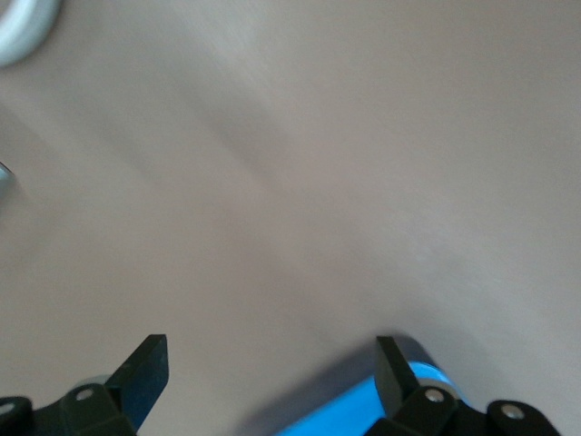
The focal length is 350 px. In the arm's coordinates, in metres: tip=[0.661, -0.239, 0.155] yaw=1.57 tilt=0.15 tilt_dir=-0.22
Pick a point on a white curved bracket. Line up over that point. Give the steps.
White curved bracket: pixel (27, 20)
Spot straight below the gripper: (287, 250)
Offset right in the image ≈ -0.189 m
Offset up in the image ≈ 0.189 m
Image right, in the arm's axes = (cos(yaw), sin(yaw)) = (cos(1.57), sin(1.57)) = (0.001, 1.000)
Image up, in the arm's axes = (-sin(yaw), cos(yaw)) = (-1.000, 0.001)
Move = offset right × image right + offset up × image up = -0.189 × (0.001, 1.000) + 0.189 × (-1.000, 0.001) = (-0.189, -0.189) m
Goal = tip + move = (0.661, -0.239) + (-0.189, -0.189) = (0.472, -0.428) m
Length of the move = √((-0.189)² + (-0.189)²) = 0.267 m
Already lined up (within 0.02 m)? 0.267 ≥ 0.02, so no
